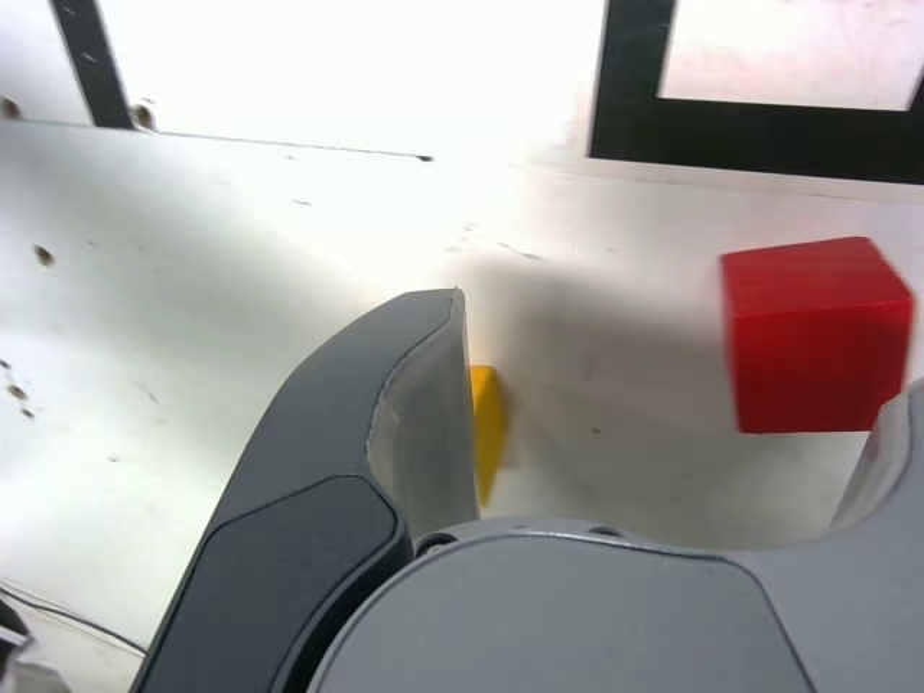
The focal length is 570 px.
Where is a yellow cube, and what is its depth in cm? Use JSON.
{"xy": [488, 425], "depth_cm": 22.3}
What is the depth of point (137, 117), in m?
0.210
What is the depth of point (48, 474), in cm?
37.4
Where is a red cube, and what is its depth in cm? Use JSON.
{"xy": [816, 335], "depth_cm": 14.2}
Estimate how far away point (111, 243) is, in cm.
24.7
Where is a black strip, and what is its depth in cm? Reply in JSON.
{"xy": [93, 65], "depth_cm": 20.3}
